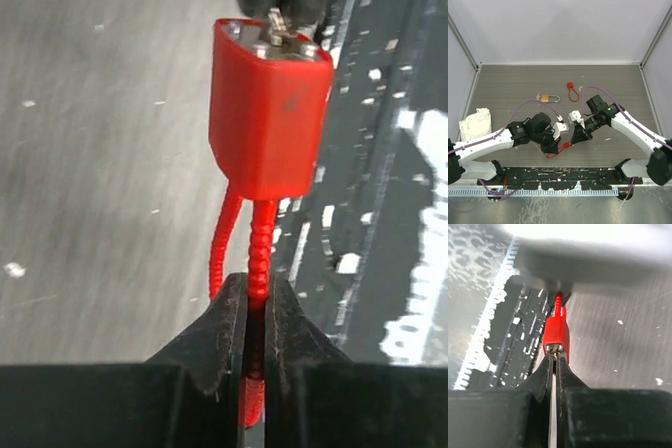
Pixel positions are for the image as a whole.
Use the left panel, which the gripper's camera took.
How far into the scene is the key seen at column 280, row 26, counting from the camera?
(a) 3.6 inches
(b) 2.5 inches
a
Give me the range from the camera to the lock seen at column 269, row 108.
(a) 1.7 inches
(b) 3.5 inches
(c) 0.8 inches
b
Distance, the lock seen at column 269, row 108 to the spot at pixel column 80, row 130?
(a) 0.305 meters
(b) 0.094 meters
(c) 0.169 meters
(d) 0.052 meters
c
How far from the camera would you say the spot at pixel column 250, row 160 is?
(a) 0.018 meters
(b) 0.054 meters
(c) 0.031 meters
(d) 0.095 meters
d
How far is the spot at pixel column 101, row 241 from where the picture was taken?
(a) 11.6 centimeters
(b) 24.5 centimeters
b
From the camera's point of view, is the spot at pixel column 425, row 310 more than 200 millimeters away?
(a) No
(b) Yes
b
